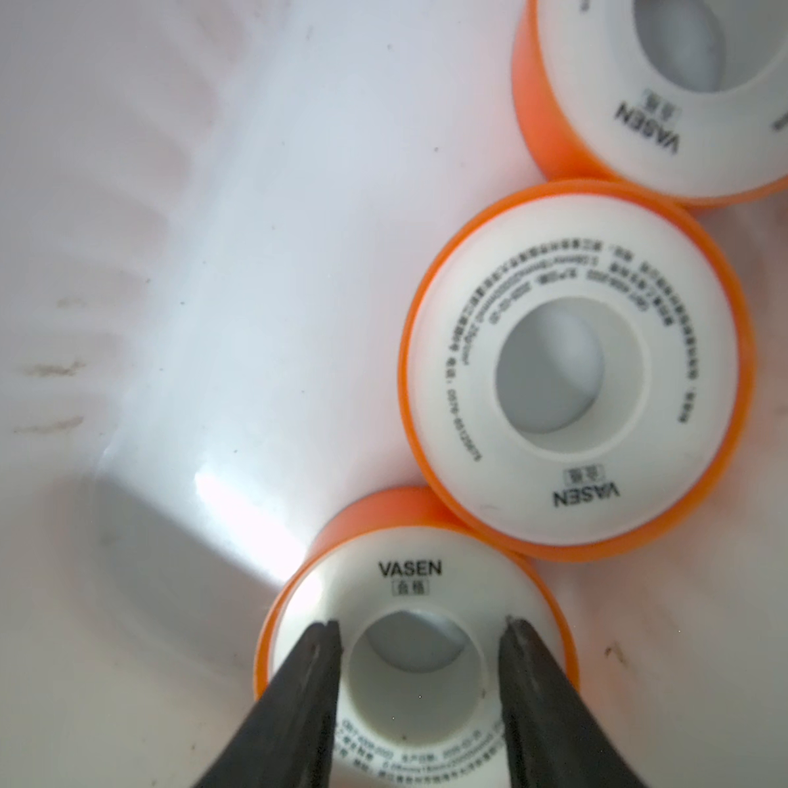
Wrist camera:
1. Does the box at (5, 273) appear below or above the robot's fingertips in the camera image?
above
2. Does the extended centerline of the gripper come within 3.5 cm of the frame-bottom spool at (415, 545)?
yes
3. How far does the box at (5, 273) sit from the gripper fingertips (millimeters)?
~111 mm
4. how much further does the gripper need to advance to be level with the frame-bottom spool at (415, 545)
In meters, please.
~0.009 m
